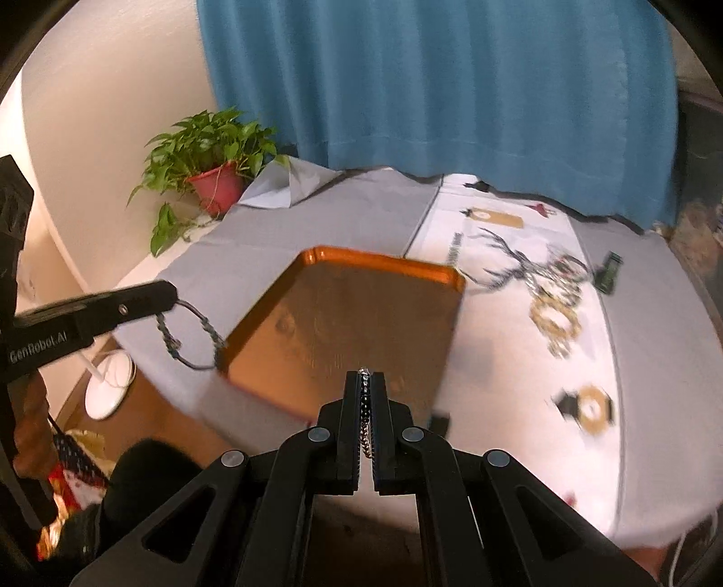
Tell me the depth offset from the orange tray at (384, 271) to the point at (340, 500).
Approx. -0.207 m.

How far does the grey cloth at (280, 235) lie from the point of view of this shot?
Approx. 0.531 m.

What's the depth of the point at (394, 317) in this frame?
Approx. 0.335 m.

